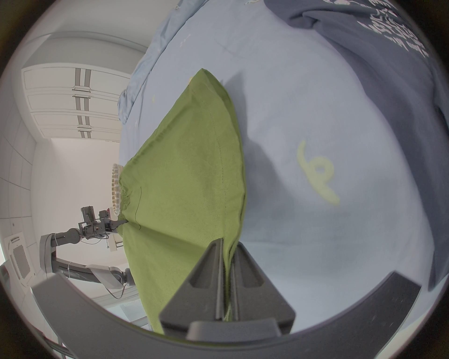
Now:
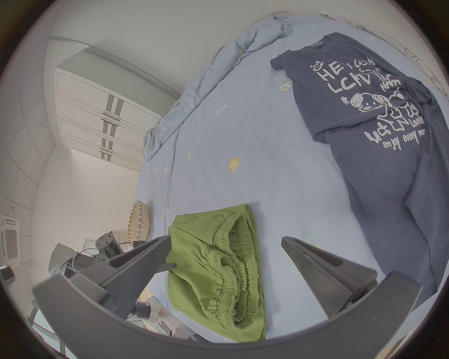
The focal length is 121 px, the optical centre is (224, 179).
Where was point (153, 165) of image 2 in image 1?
[128, 126]
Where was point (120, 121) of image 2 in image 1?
[91, 92]
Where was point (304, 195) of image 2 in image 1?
[283, 82]
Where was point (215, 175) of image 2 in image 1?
[174, 102]
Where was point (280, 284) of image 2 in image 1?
[256, 235]
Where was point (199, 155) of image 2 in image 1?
[161, 91]
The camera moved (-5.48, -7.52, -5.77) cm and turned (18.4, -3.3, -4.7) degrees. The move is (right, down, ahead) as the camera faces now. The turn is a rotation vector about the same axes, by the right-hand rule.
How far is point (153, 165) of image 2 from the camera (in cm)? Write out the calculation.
In image 1: (128, 126)
Lens distortion: too large to triangulate
Depth by eye ≈ 81.8 cm
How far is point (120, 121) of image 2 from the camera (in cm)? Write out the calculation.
In image 1: (91, 92)
Lens distortion: too large to triangulate
Depth by eye ≈ 107.6 cm
